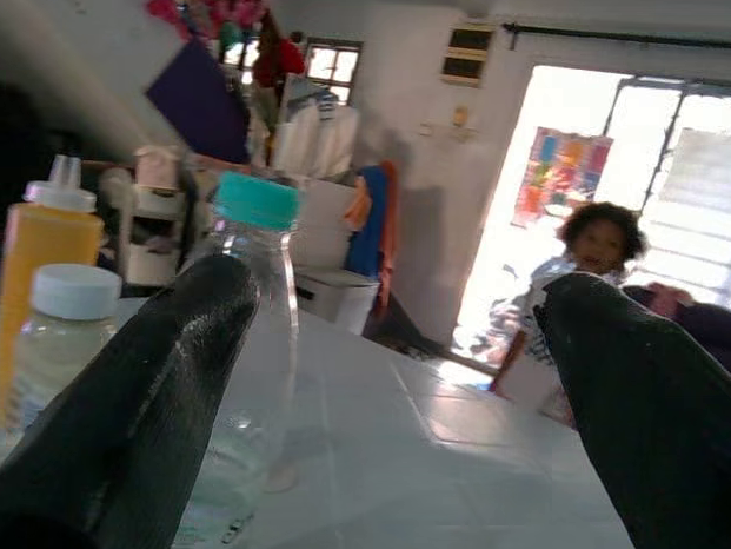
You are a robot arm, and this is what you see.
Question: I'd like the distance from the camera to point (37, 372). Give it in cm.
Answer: approximately 23.3 cm

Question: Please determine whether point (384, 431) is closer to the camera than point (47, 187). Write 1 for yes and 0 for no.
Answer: 0

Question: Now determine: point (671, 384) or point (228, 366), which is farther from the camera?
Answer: point (228, 366)

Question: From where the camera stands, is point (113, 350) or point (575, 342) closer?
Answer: point (113, 350)

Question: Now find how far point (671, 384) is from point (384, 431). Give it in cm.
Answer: approximately 43.2 cm

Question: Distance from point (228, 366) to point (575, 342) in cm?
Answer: approximately 6.4 cm

